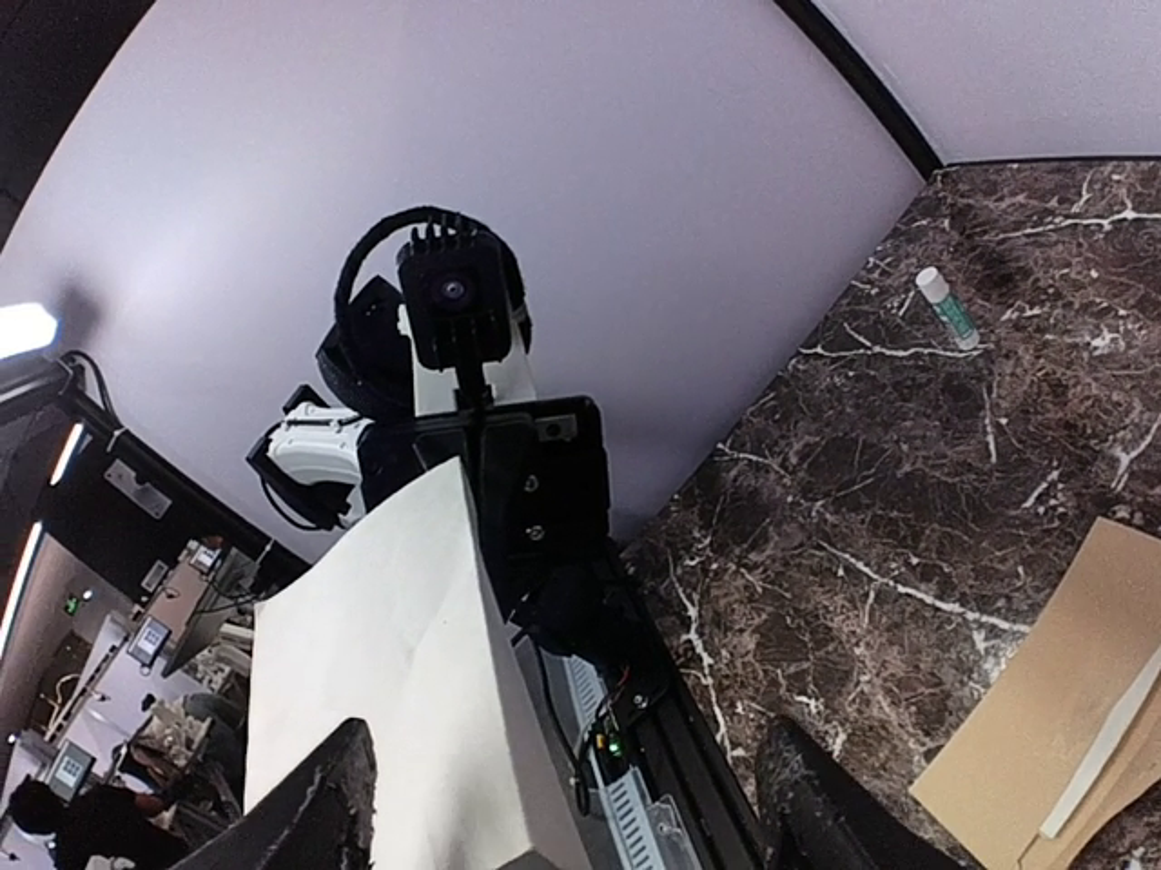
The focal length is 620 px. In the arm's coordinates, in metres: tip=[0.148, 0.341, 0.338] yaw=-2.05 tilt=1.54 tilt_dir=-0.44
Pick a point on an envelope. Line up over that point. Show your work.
Envelope: at (993, 783)
Where the gripper would land: below the image
Gap right in the image ≈ 0.014 m
Gap up in the image ≈ 0.079 m
Image right, in the arm's axes = (cos(yaw), sin(yaw)) = (cos(-2.05), sin(-2.05)) = (-0.461, -0.887)
Image up, in the arm's axes = (-sin(yaw), cos(yaw)) = (0.887, -0.461)
Move = gap right × image right + gap up × image up = 0.014 × (-0.461, -0.887) + 0.079 × (0.887, -0.461) = (0.064, -0.049) m
Goal = tip + move = (0.148, 0.341) + (0.064, -0.049) = (0.212, 0.292) m
Length of the move = √(0.064² + (-0.049)²) = 0.081 m
Lined up before moving (within 0.02 m)? 0.081 ≥ 0.02, so no
